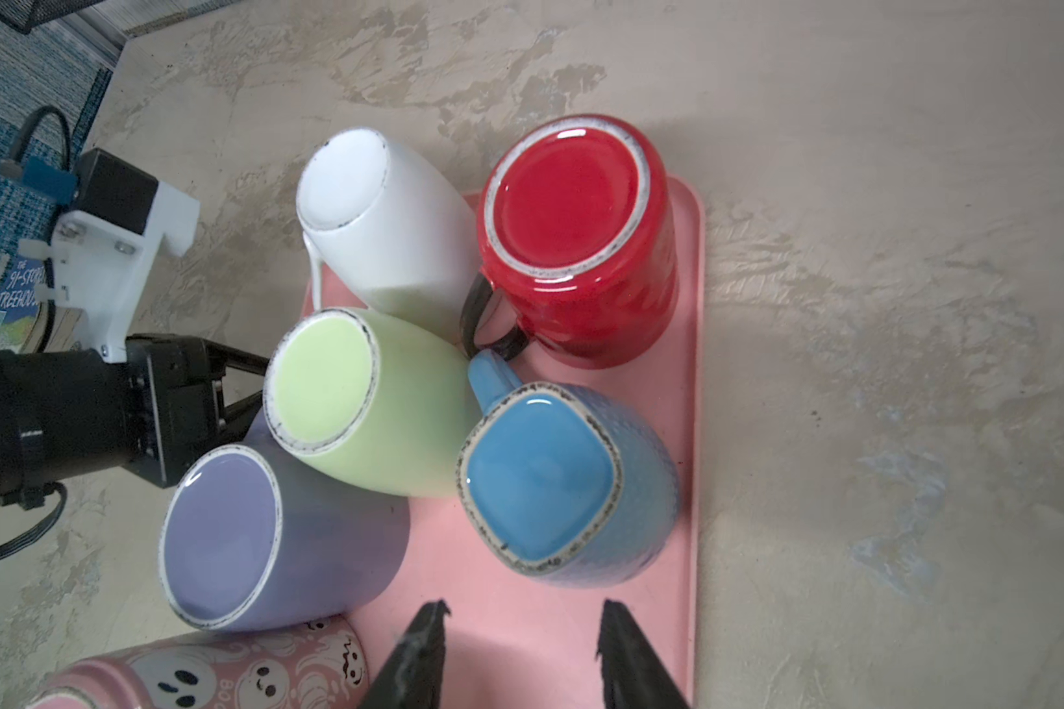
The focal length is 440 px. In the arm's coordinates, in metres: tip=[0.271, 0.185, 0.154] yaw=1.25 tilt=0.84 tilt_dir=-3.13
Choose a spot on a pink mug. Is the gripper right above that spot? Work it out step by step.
Pink mug: at (202, 704)
Where the gripper would land: (612, 579)
Error right in the picture ≈ -0.146 m
Error up in the picture ≈ -0.038 m
Picture right, in the arm's axes = (cos(yaw), sin(yaw)) = (cos(1.25), sin(1.25)) = (0.315, 0.949)
Picture up, in the arm's axes = (-sin(yaw), cos(yaw)) = (-0.949, 0.315)
Move = error right × picture right + error up × picture up = -0.146 × (0.315, 0.949) + (-0.038) × (-0.949, 0.315) = (-0.010, -0.151) m
New position = tip + move = (0.271, 0.185) + (-0.010, -0.151) = (0.261, 0.034) m
Distance to move = √((-0.010)² + (-0.151)²) = 0.151 m
Lined up (within 0.02 m)? 0.151 ≥ 0.02, so no
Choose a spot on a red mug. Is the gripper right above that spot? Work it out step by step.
Red mug: at (575, 228)
Where the gripper would land: (612, 579)
Error right in the picture ≈ 0.007 m (measured in the arm's xy plane; from this camera angle, the point appears left of the landing spot)
Error up in the picture ≈ 0.129 m
Picture right, in the arm's axes = (cos(yaw), sin(yaw)) = (cos(1.25), sin(1.25)) = (0.315, 0.949)
Picture up, in the arm's axes = (-sin(yaw), cos(yaw)) = (-0.949, 0.315)
Move = error right × picture right + error up × picture up = 0.007 × (0.315, 0.949) + 0.129 × (-0.949, 0.315) = (-0.120, 0.047) m
New position = tip + move = (0.271, 0.185) + (-0.120, 0.047) = (0.151, 0.232) m
Distance to move = √((-0.120)² + 0.047²) = 0.129 m
Lined up (within 0.02 m)? 0.129 ≥ 0.02, so no
